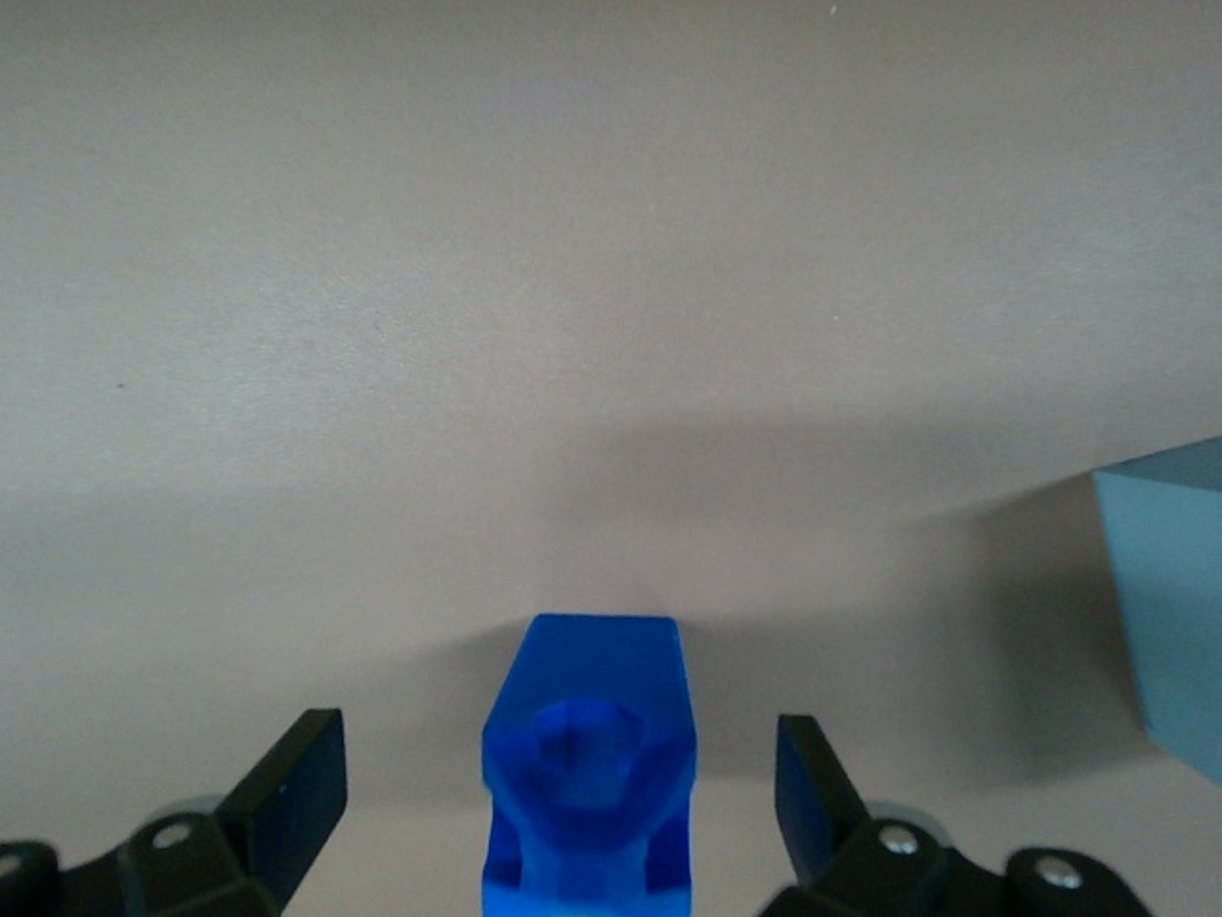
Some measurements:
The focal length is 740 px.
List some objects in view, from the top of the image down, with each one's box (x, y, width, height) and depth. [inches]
1. blue plastic object: [1094, 437, 128, 346], 7.8 in
2. blue plastic object: [483, 615, 214, 302], 6.4 in

